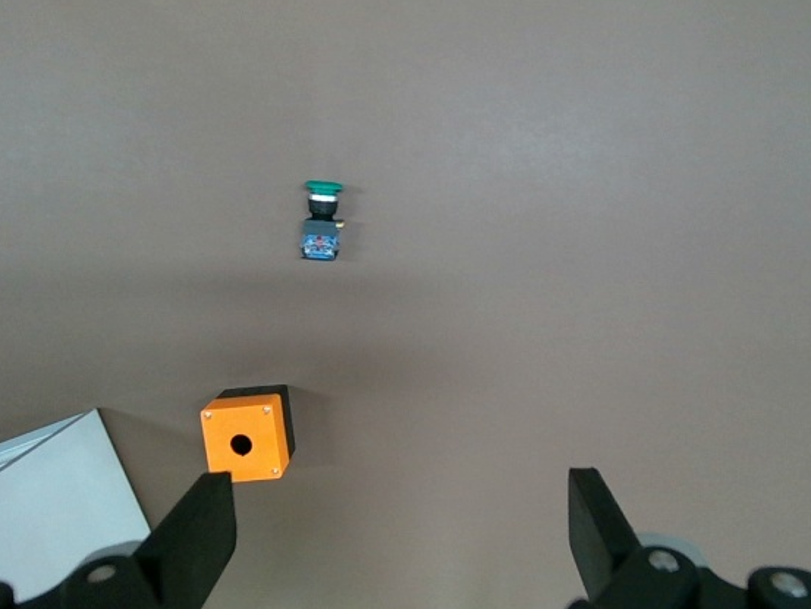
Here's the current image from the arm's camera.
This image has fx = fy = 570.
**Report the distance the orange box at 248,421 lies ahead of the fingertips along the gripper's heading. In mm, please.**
About 387 millimeters

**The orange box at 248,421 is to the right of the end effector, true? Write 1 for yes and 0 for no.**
0

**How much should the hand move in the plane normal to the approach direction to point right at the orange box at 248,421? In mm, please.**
175 millimeters left; 136 millimeters down

